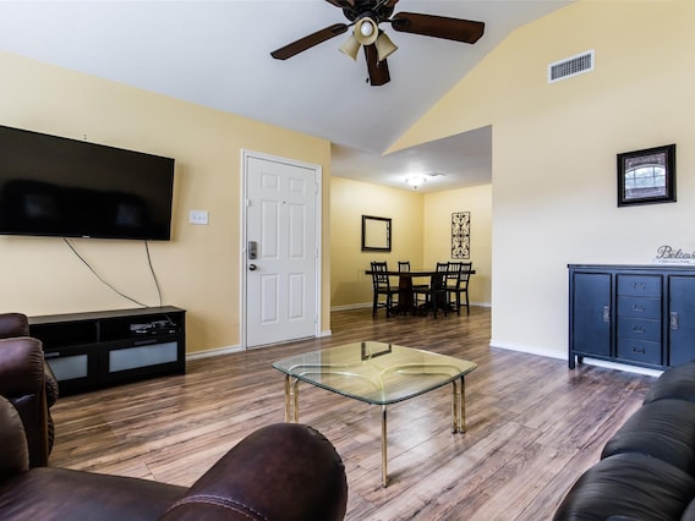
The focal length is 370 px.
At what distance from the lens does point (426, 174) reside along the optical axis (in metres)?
6.63

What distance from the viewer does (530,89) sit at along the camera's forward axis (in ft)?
12.4

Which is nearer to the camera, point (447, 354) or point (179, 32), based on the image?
point (179, 32)

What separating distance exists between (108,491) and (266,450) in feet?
1.56

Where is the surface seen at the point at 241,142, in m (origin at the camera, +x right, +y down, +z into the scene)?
(-1.14, -1.28, 4.00)

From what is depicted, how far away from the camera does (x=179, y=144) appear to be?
141 inches

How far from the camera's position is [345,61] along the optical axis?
3610 mm

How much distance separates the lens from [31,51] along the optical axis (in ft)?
9.15

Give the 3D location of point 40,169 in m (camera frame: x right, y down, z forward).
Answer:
(-2.24, -0.67, 2.72)

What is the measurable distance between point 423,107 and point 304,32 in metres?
1.89

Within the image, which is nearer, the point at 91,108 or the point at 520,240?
the point at 91,108

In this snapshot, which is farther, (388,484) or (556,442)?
(556,442)

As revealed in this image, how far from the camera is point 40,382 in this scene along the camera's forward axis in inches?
52.2

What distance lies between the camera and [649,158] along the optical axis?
3050 mm

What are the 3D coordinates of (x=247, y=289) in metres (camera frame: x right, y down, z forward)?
(-1.09, 0.32, 4.05)

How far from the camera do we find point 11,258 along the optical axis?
277cm

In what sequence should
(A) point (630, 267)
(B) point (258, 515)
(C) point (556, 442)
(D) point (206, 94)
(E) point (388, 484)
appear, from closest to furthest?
(B) point (258, 515) → (E) point (388, 484) → (C) point (556, 442) → (A) point (630, 267) → (D) point (206, 94)

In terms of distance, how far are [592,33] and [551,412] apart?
3350 millimetres

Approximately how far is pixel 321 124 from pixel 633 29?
3048 mm

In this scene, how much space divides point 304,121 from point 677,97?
343 centimetres

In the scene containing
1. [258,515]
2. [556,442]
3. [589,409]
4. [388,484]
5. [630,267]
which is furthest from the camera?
[630,267]

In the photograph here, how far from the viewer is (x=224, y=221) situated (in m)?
3.89

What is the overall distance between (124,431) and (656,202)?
13.8 feet
